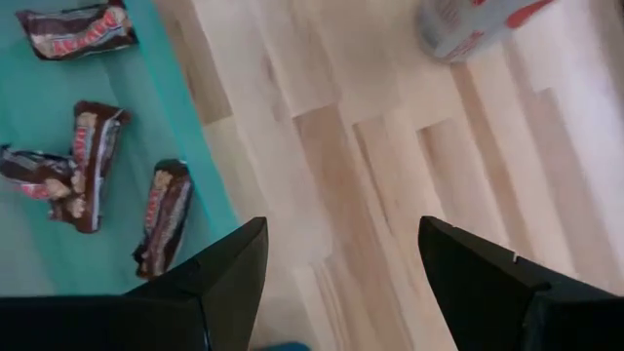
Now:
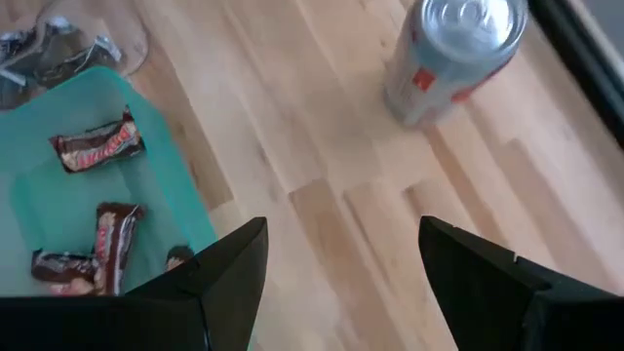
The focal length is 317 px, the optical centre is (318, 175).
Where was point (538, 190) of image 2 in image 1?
[560, 147]
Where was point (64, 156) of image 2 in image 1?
[35, 38]
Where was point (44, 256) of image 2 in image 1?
[13, 152]
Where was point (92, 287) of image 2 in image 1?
[68, 190]
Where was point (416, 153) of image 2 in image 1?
[440, 90]
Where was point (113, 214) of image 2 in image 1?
[94, 115]
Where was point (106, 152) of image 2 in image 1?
[87, 40]
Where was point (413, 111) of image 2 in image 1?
[452, 36]
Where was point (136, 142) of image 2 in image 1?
[124, 33]
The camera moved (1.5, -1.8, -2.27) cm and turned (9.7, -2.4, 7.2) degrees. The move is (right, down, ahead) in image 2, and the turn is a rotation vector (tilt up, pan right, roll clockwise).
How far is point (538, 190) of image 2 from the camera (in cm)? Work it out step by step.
Same point in image 1: (560, 147)
Lens distortion: small
Without the rotation = (560, 147) rotated by (-9.7, 2.4, -7.2) degrees = (577, 169)
Shift in x = 577 − 538 = 39 px
Pixels from centre = 577 − 318 = 259 px
Depth = (focal length × move right − pixels from centre × move ahead) / shift = (317 × 1.5 − 259 × (-2.27)) / 39 = (475.5 − (-587.93)) / 39 = 1063.43 / 39 = 27.3 cm
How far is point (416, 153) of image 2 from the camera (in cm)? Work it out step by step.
Same point in image 1: (440, 90)
Lens distortion: small
Without the rotation = (440, 90) rotated by (-9.7, 2.4, -7.2) degrees = (443, 130)
Shift in x = 443 − 416 = 27 px
Pixels from centre = 443 − 318 = 125 px
Depth = (focal length × move right − pixels from centre × move ahead) / shift = (317 × 1.5 − 125 × (-2.27)) / 27 = (475.5 − (-283.75)) / 27 = 759.25 / 27 = 28.1 cm
